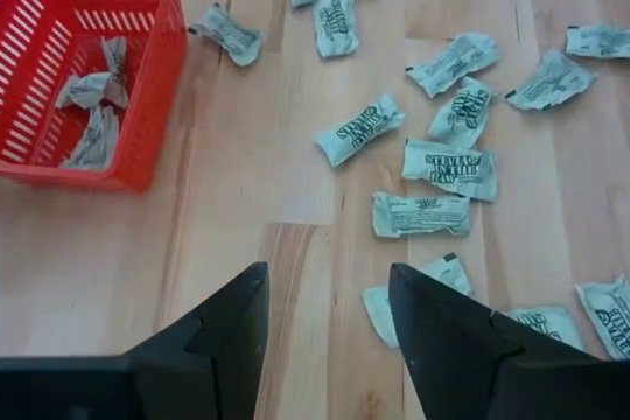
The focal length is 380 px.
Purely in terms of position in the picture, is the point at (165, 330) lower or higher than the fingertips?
Lower

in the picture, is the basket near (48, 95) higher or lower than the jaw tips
Higher

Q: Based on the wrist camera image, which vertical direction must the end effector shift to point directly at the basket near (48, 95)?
Up

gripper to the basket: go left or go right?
Left

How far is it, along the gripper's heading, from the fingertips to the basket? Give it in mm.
Approximately 179 millimetres

